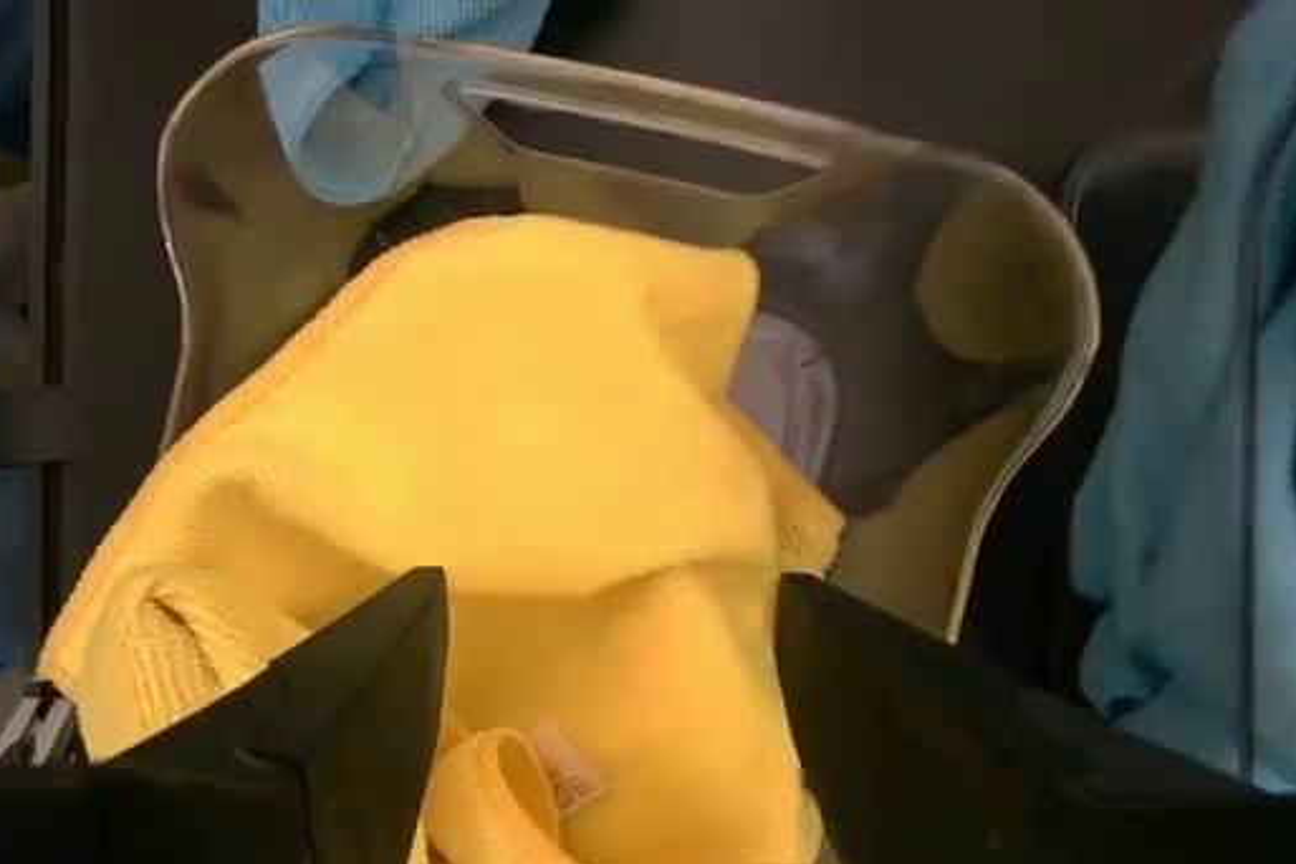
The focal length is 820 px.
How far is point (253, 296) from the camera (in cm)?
25.9
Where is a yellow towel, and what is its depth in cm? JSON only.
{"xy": [491, 430], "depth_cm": 16.6}
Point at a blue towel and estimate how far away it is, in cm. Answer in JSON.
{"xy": [367, 122], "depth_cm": 23.4}
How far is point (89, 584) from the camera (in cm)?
16.4
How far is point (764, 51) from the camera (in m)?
0.25
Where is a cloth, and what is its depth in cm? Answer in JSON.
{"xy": [1158, 539], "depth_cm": 19.0}
